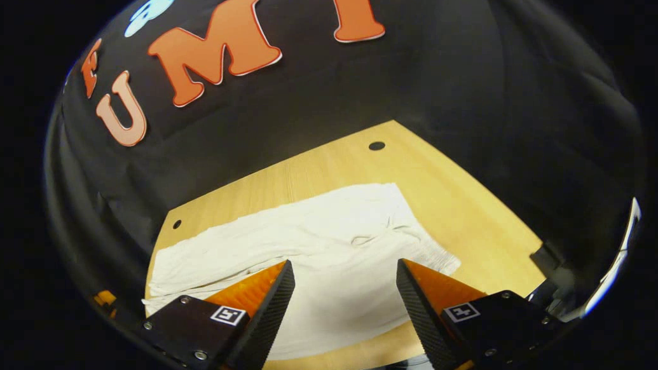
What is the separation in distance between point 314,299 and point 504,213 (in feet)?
1.49

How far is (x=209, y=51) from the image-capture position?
35.7 centimetres

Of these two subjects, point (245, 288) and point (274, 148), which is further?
point (274, 148)

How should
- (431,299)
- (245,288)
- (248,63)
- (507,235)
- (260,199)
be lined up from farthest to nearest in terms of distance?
(260,199) → (248,63) → (507,235) → (245,288) → (431,299)

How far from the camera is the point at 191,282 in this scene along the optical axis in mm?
393

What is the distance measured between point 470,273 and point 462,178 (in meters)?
0.29

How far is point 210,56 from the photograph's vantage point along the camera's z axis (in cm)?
37.2

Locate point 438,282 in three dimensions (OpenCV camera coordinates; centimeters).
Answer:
(6.5, 6.9, 9.8)

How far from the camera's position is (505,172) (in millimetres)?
647

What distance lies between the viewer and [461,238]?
33.4 centimetres

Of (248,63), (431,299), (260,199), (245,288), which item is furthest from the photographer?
(260,199)

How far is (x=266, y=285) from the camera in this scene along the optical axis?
4.31 inches

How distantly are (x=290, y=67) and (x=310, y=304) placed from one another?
25.16 inches

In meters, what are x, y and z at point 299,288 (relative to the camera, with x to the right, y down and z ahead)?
(-0.059, 0.226, 0.342)

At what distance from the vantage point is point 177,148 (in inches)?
21.49

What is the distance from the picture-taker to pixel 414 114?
715 mm

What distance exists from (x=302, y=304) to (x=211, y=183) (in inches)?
24.60

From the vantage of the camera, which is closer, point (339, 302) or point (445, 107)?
point (339, 302)

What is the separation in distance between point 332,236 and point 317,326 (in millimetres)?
217

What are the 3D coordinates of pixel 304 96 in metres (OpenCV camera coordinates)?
(-0.076, -0.301, 0.556)

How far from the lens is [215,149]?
60.4cm

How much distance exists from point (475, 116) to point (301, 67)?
0.66 meters

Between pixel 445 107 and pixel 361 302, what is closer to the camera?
pixel 361 302
